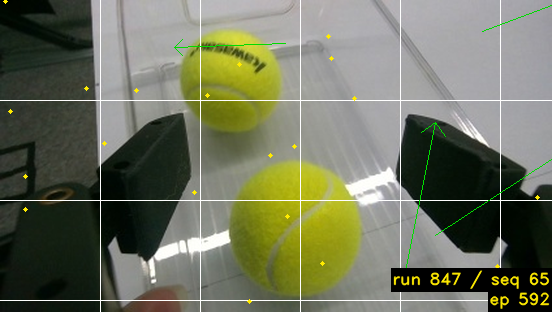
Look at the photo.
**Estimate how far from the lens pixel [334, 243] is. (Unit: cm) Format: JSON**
{"answer_cm": 12.3}

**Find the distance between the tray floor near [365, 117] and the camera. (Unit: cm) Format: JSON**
{"answer_cm": 22.1}

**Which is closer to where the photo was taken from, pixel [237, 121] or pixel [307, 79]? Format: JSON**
{"answer": "pixel [237, 121]"}

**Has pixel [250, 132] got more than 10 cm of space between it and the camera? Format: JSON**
{"answer": true}

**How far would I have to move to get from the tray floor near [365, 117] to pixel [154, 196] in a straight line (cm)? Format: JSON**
{"answer_cm": 18.1}

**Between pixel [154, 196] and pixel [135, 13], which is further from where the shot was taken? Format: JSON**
{"answer": "pixel [135, 13]"}

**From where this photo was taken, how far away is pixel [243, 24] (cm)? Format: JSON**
{"answer_cm": 27.0}

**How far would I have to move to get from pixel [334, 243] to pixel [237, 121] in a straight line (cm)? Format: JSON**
{"answer_cm": 9.4}

